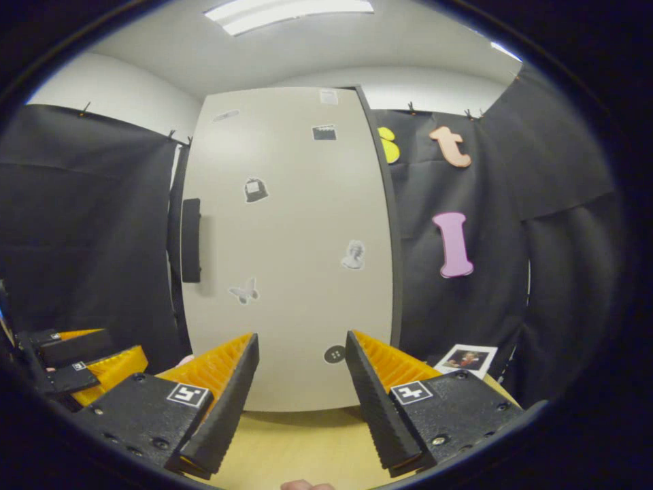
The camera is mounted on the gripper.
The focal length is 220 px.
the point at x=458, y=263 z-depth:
74.9 centimeters
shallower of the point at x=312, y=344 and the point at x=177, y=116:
The point at x=312, y=344
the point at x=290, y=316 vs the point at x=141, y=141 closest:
The point at x=290, y=316
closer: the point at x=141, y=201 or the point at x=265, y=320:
The point at x=265, y=320
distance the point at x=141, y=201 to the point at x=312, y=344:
89.1 centimeters
